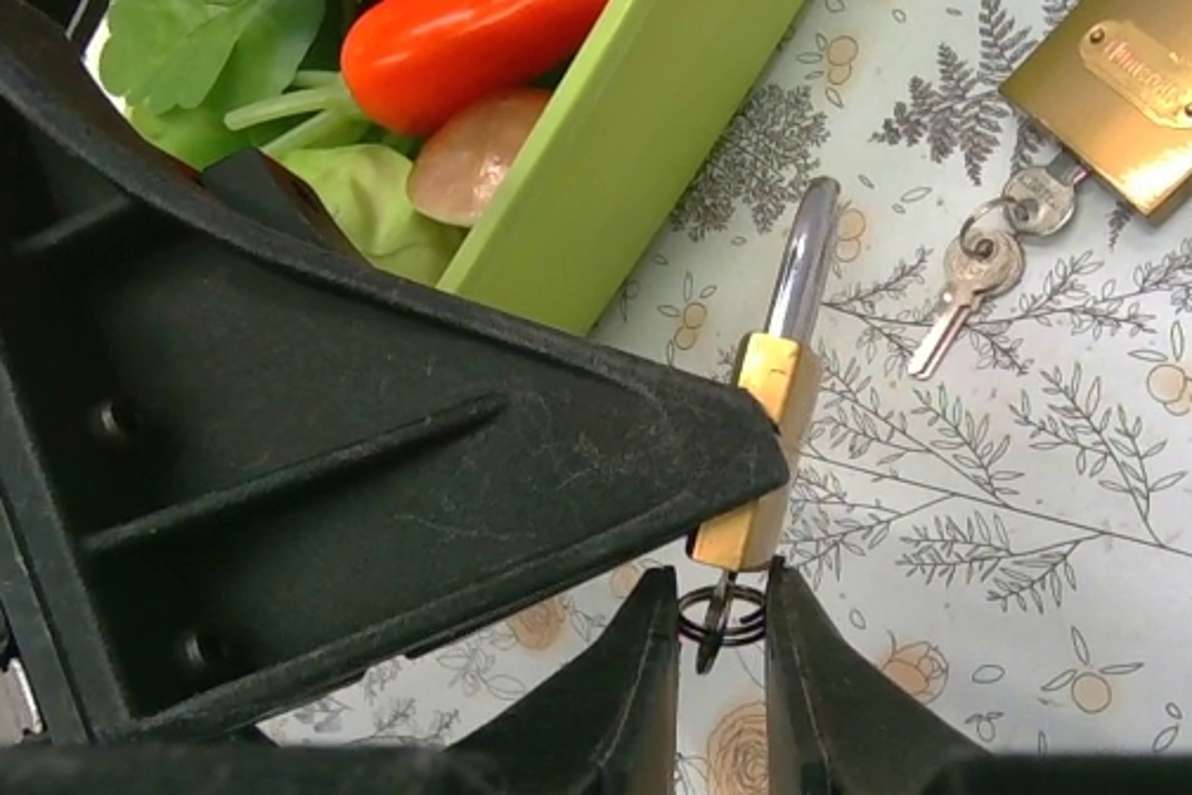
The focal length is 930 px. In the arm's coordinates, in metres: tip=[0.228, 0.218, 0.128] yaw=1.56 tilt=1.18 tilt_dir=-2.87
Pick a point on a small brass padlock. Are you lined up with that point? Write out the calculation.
Small brass padlock: pixel (1150, 81)
Where the gripper would land if lowered vertically: (725, 589)
Offset right in the picture ≈ 0.057 m
Offset up in the picture ≈ 0.126 m
Picture right, in the arm's axes = (cos(yaw), sin(yaw)) = (cos(1.56), sin(1.56)) = (0.011, 1.000)
Picture up, in the arm's axes = (-sin(yaw), cos(yaw)) = (-1.000, 0.011)
Move = offset right × picture right + offset up × picture up = 0.057 × (0.011, 1.000) + 0.126 × (-1.000, 0.011) = (-0.125, 0.058) m
New position = tip + move = (0.228, 0.218) + (-0.125, 0.058) = (0.103, 0.276) m
Distance to move = √((-0.125)² + 0.058²) = 0.138 m
Lined up (within 0.02 m)? 0.138 ≥ 0.02, so no
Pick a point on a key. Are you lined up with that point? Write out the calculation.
Key: pixel (982, 270)
Where the gripper would land if lowered vertically: (725, 589)
Offset right in the picture ≈ 0.008 m
Offset up in the picture ≈ 0.093 m
Picture right, in the arm's axes = (cos(yaw), sin(yaw)) = (cos(1.56), sin(1.56)) = (0.011, 1.000)
Picture up, in the arm's axes = (-sin(yaw), cos(yaw)) = (-1.000, 0.011)
Move = offset right × picture right + offset up × picture up = 0.008 × (0.011, 1.000) + 0.093 × (-1.000, 0.011) = (-0.093, 0.009) m
New position = tip + move = (0.228, 0.218) + (-0.093, 0.009) = (0.135, 0.227) m
Distance to move = √((-0.093)² + 0.009²) = 0.093 m
Lined up (within 0.02 m)? 0.093 ≥ 0.02, so no
